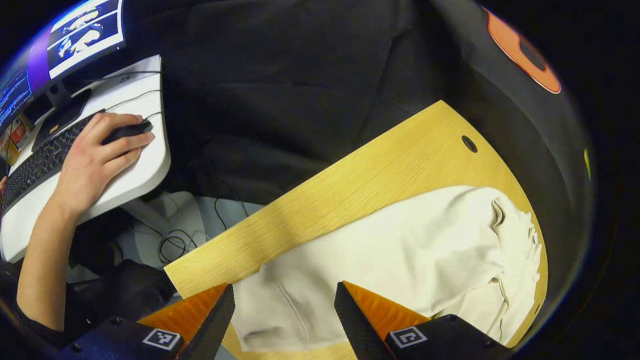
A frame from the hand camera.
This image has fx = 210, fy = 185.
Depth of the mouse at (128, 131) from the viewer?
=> 180 mm
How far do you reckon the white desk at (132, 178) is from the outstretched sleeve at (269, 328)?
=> 237 mm
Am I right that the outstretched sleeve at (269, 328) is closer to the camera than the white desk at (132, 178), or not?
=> yes
